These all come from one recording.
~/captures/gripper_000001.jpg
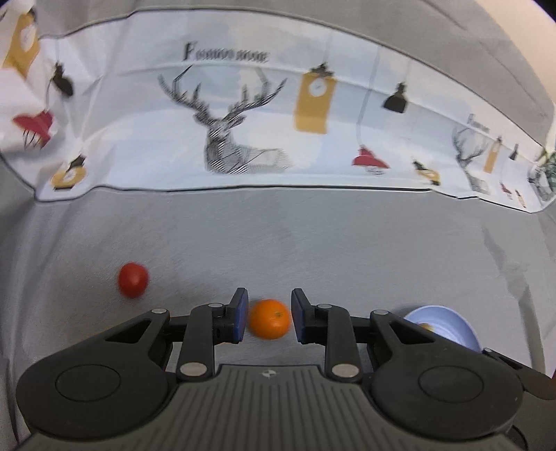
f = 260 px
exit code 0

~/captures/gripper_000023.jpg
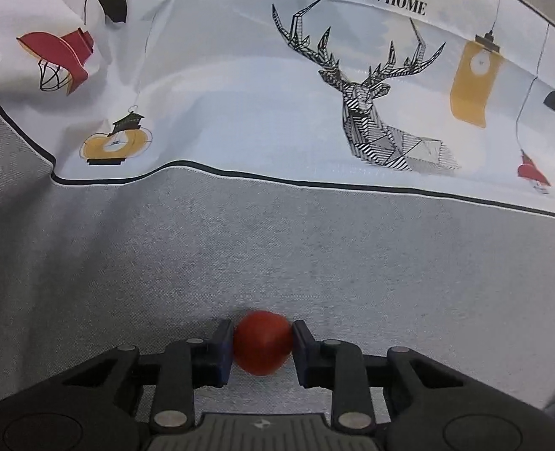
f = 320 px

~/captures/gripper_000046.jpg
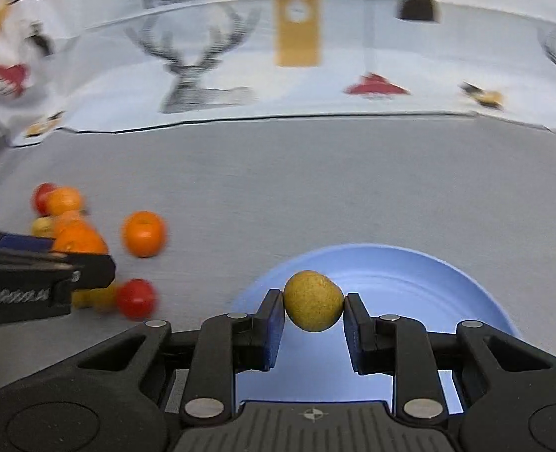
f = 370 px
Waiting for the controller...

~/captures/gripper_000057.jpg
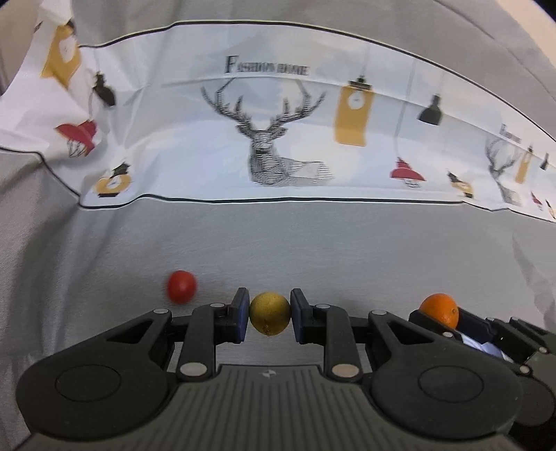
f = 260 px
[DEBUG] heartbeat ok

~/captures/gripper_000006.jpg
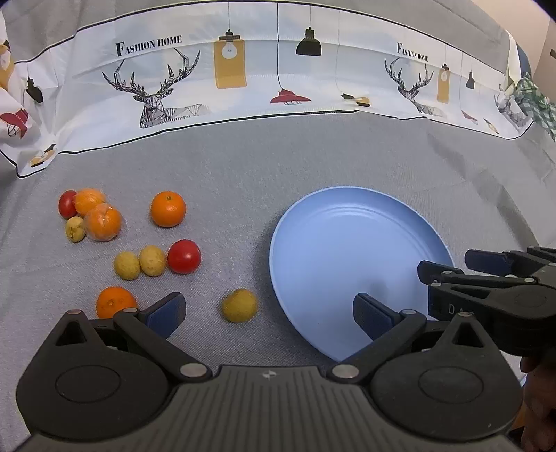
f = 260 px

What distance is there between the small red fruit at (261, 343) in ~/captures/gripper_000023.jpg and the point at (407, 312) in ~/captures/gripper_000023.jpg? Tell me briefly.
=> Just about 11.2 cm.
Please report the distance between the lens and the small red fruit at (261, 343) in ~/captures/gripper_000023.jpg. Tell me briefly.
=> Approximately 13.5 cm.
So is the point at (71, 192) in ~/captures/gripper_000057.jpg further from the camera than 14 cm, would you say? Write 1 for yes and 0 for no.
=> 1
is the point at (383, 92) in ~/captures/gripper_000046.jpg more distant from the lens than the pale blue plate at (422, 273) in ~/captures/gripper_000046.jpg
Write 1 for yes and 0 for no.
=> 1
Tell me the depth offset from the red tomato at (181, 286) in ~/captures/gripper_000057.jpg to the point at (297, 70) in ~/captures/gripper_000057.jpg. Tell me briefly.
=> Roughly 10.6 cm farther from the camera.
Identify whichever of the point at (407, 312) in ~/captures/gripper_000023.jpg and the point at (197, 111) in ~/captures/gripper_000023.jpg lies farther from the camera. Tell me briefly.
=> I'd go with the point at (197, 111) in ~/captures/gripper_000023.jpg.
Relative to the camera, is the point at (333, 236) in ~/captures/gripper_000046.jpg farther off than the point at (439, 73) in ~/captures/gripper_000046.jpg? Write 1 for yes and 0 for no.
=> 0
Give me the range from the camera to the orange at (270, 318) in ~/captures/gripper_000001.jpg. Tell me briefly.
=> Estimated at 22.5 cm.
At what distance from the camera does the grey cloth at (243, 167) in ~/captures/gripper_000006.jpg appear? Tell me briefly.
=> It's about 32.5 cm away.
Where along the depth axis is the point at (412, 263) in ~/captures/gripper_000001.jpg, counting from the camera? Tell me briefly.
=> Around 32.8 cm.
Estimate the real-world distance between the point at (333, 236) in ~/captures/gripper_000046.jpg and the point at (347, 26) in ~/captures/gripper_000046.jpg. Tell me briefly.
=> Straight line: 32.9 cm.
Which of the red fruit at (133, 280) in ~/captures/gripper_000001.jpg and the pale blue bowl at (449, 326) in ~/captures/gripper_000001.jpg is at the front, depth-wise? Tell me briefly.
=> The red fruit is closer.
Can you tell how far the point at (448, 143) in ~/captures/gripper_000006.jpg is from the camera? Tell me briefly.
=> 41.0 cm from the camera.
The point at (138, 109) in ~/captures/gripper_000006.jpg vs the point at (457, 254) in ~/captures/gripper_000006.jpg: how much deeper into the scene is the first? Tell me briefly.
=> Roughly 12.6 cm farther from the camera.
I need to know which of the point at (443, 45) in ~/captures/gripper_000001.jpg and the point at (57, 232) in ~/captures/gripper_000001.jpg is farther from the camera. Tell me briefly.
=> It's the point at (443, 45) in ~/captures/gripper_000001.jpg.
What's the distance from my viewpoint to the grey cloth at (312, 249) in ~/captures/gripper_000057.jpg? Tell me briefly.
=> The depth is 30.8 cm.
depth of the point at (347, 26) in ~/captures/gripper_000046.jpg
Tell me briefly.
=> Looks like 45.8 cm.
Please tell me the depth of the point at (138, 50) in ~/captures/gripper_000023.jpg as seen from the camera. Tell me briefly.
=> Close to 25.8 cm.
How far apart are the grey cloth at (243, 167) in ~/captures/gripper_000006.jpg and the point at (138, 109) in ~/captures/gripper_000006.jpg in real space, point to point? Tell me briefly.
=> About 26.7 cm apart.
